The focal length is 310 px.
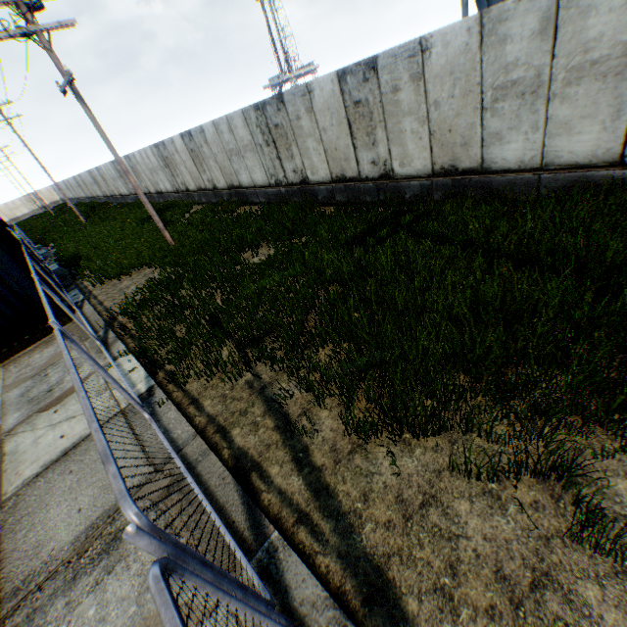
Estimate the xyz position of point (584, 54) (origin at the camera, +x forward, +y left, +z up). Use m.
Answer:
(5.27, -4.55, 4.36)

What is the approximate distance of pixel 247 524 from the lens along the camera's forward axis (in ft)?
11.5

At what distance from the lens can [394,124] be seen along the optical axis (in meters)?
8.19

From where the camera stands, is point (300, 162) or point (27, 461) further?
point (300, 162)

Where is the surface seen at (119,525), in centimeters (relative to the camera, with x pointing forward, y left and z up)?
(399, 248, -270)

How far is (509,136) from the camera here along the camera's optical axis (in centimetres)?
666

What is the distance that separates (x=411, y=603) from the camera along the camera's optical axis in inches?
108

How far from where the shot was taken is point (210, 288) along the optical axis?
8.60 metres

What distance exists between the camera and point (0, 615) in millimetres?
3568

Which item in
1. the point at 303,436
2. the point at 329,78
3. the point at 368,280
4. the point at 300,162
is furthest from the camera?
the point at 300,162

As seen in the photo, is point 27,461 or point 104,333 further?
point 104,333

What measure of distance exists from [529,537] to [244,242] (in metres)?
9.86

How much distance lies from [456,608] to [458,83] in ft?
28.4

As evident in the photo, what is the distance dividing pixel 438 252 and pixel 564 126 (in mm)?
3234

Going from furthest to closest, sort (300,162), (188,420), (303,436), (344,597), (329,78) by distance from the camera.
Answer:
1. (300,162)
2. (329,78)
3. (188,420)
4. (303,436)
5. (344,597)

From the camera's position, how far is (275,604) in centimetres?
268

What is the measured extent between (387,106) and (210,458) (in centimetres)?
883

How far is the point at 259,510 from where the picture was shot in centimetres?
359

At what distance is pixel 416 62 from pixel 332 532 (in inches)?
354

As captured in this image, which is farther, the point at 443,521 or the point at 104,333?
the point at 104,333

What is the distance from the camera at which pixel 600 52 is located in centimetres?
514

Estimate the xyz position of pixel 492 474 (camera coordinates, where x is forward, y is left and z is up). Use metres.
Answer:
(3.17, -1.81, -1.63)

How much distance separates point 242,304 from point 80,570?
16.5 ft
